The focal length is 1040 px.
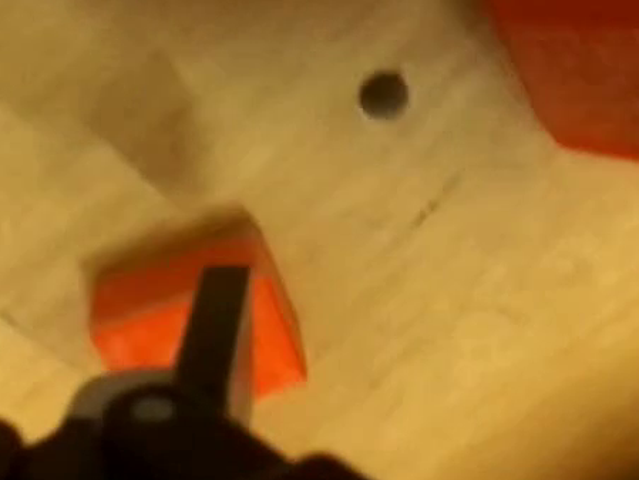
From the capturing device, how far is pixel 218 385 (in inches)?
4.92

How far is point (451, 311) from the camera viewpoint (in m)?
0.213

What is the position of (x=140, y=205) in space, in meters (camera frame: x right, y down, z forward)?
(-0.032, -0.006, 0.188)

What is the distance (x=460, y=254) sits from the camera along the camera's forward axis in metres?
0.206

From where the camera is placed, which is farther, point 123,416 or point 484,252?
point 484,252

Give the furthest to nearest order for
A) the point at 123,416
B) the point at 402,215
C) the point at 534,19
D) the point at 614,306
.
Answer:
the point at 614,306 > the point at 402,215 > the point at 534,19 > the point at 123,416

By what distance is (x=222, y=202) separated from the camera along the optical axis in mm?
190

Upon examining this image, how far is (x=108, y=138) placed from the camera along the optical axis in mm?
180

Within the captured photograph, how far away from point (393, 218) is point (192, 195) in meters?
0.038

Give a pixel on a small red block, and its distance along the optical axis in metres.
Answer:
(138, 318), 0.186 metres

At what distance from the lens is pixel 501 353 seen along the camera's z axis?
22.2 cm

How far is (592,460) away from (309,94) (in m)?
0.119

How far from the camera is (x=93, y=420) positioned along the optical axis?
0.117 m

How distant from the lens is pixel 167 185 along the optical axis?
0.186 meters

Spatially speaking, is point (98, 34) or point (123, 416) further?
point (98, 34)

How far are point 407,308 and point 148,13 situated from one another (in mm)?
79

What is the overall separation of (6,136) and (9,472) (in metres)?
0.085

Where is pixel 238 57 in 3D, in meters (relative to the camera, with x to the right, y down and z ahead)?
(-0.014, -0.031, 0.176)
